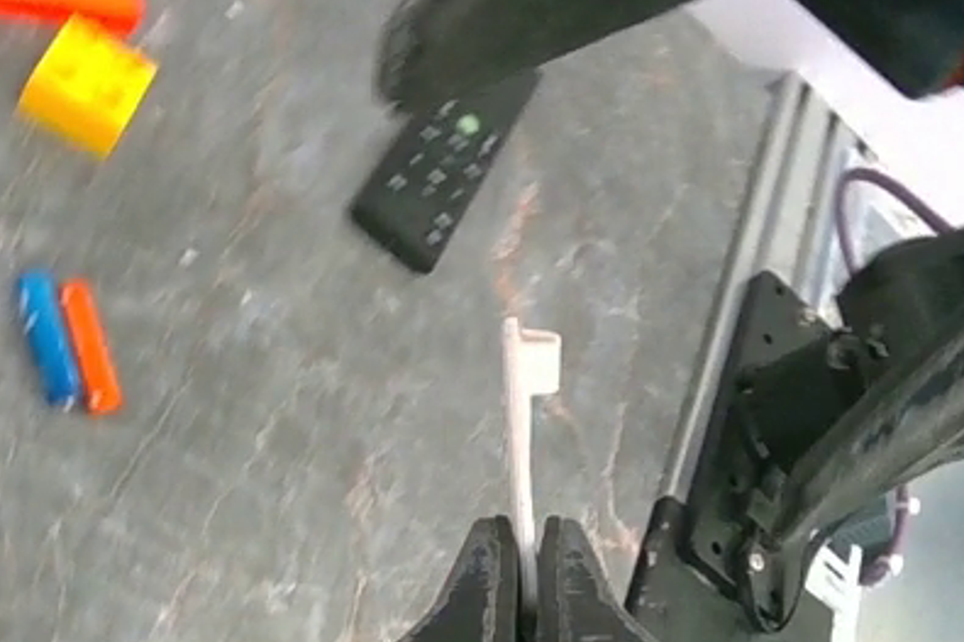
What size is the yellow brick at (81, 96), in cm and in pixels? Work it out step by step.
Real span ≈ 3.8 cm
Edges: (61, 133), (114, 37)
Apparent span = √((114 − 61)² + (133 − 37)²) = 110 px
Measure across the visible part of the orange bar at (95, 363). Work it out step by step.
Real span ≈ 4.5 cm
Edges: (74, 279), (108, 414)
Apparent span = √((108 − 74)² + (414 − 279)²) = 139 px
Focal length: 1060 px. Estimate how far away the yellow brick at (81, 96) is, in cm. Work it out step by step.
Depth = focal length × real span ÷ apparent span = 1060 × 3.8 ÷ 110 = 36.6 cm
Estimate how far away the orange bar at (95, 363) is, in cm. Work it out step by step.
Depth = focal length × real span ÷ apparent span = 1060 × 4.5 ÷ 139 = 34.3 cm
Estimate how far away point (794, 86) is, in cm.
71.3
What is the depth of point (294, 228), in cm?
40.3
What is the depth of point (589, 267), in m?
0.51
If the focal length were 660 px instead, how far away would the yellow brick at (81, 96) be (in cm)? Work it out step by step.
Depth = focal length × real span ÷ apparent span = 660 × 3.8 ÷ 110 = 22.8 cm
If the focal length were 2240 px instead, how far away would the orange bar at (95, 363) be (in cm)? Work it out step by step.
Depth = focal length × real span ÷ apparent span = 2240 × 4.5 ÷ 139 = 72.5 cm
